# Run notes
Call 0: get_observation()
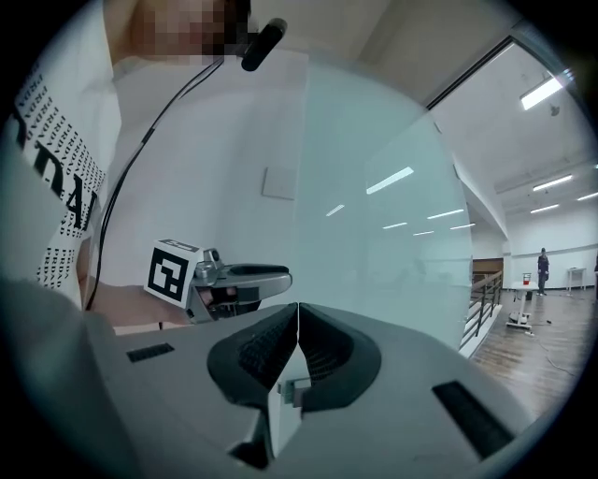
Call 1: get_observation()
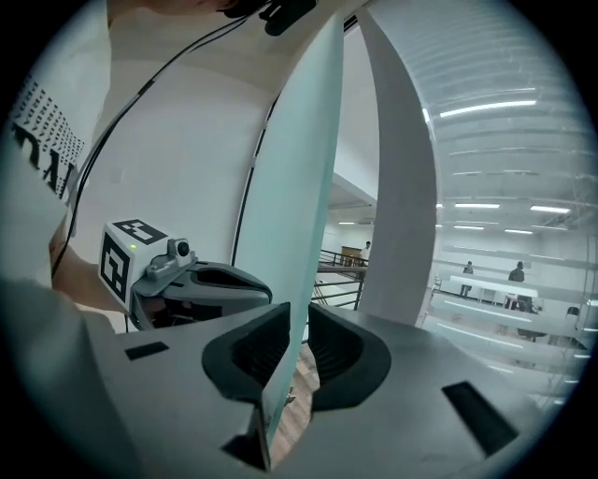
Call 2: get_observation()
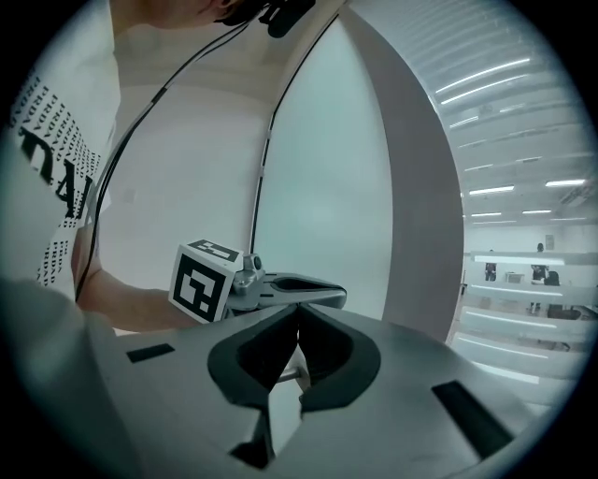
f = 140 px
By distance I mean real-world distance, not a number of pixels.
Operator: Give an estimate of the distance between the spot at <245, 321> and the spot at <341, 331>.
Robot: The real-world distance between the spot at <245, 321> and the spot at <341, 331> is approximately 59 millimeters.
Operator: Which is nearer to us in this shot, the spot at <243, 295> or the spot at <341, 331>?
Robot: Of the spot at <243, 295> and the spot at <341, 331>, the one in front from the camera's view is the spot at <341, 331>.
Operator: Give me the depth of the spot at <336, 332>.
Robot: From the lens, the spot at <336, 332> is about 71 millimeters away.
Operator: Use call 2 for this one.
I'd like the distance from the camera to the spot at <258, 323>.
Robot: The spot at <258, 323> sits 78 millimeters from the camera.
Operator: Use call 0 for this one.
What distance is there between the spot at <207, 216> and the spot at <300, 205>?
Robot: Measured point to point, the spot at <207, 216> and the spot at <300, 205> are 238 millimeters apart.
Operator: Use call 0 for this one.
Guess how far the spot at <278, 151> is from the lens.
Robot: The depth of the spot at <278, 151> is 354 millimeters.
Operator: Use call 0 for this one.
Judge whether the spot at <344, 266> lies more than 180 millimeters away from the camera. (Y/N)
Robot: Y
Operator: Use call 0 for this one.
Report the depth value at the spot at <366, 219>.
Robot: The spot at <366, 219> lies at roughly 392 millimeters from the camera.
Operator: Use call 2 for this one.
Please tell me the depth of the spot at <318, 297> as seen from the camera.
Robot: The spot at <318, 297> appears at a camera distance of 149 millimeters.
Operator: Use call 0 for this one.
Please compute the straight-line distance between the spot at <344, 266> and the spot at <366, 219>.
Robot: The 3D distance between the spot at <344, 266> and the spot at <366, 219> comes to 149 millimeters.
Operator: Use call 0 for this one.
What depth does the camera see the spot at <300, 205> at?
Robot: By my estimate, the spot at <300, 205> is 360 millimeters from the camera.
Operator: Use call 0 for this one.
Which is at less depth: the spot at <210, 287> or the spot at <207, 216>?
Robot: Between the spot at <210, 287> and the spot at <207, 216>, the one more in the foreground is the spot at <210, 287>.
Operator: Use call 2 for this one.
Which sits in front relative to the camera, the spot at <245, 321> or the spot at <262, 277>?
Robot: From the camera's viewpoint, the closer of the spot at <245, 321> and the spot at <262, 277> is the spot at <245, 321>.
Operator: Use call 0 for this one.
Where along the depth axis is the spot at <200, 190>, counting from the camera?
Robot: The spot at <200, 190> sits 310 millimeters from the camera.
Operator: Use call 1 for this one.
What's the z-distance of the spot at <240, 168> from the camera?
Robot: The spot at <240, 168> is at a depth of 506 millimeters.
